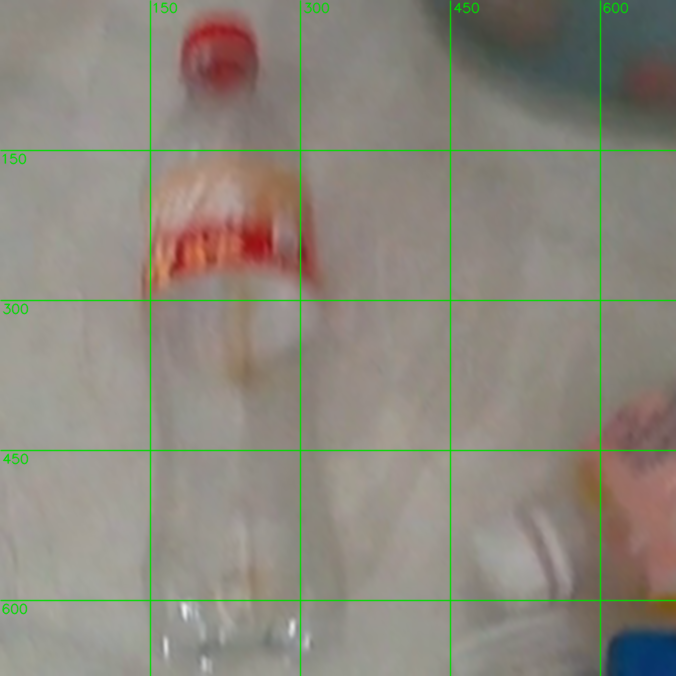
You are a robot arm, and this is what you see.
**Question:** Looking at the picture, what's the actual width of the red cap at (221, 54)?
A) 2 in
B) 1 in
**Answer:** B

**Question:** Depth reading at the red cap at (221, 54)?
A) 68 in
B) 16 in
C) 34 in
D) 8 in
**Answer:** B

